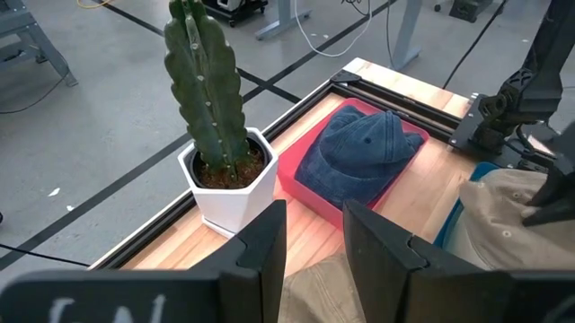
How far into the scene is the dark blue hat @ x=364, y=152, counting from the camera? around 0.46 m
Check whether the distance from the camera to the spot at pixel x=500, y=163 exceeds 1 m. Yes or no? no
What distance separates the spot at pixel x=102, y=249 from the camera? around 1.41 m
